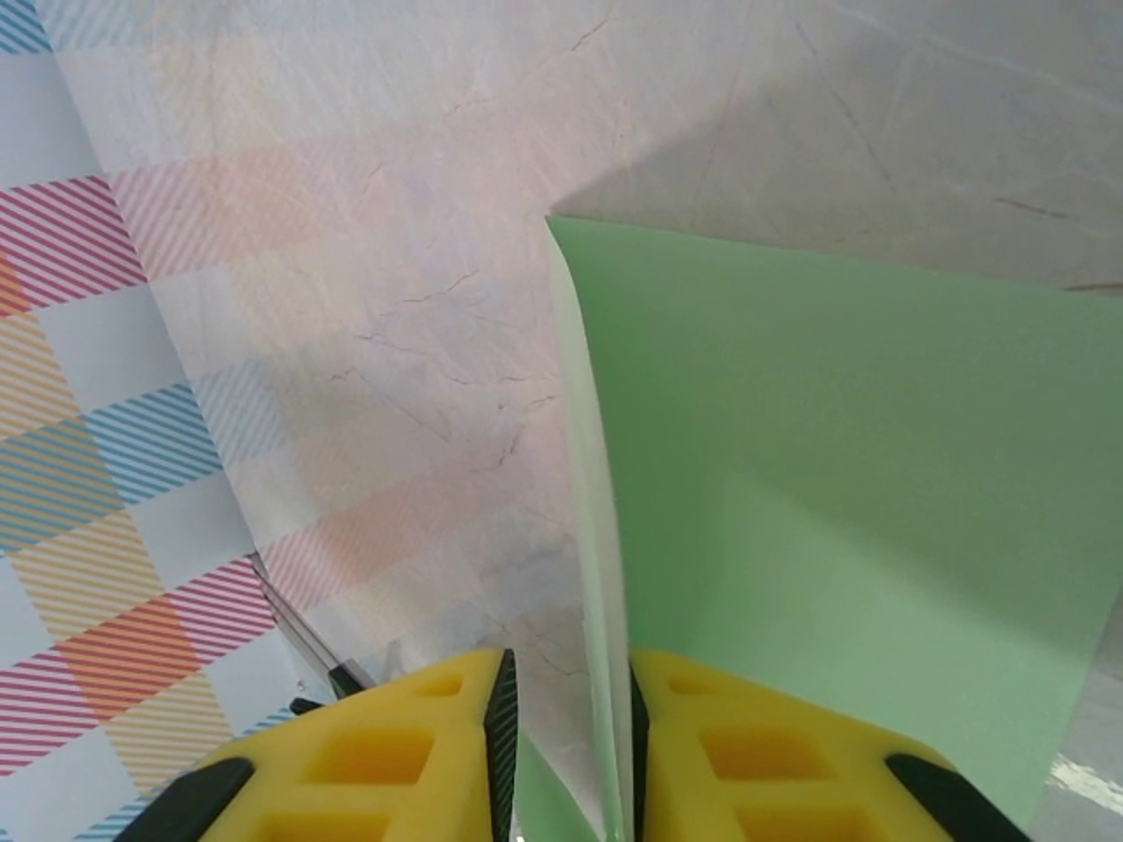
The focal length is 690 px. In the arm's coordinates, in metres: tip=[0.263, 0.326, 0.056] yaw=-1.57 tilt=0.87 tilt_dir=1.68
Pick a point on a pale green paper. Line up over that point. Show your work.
Pale green paper: at (867, 455)
Going straight down, the gripper lands at: (755, 544)
Gap right in the image ≈ 0.014 m
Gap up in the image ≈ 0.025 m
Image right, in the arm's axes = (cos(yaw), sin(yaw)) = (cos(-1.57), sin(-1.57)) = (0.001, -1.000)
Image up, in the arm's axes = (-sin(yaw), cos(yaw)) = (1.000, 0.001)
Move = gap right × image right + gap up × image up = 0.014 × (0.001, -1.000) + 0.025 × (1.000, 0.001) = (0.025, -0.014) m
New position = tip + move = (0.263, 0.326) + (0.025, -0.014) = (0.288, 0.312) m
Distance to move = √(0.025² + (-0.014)²) = 0.029 m
Lined up already (within 0.02 m)? 0.029 ≥ 0.02, so no
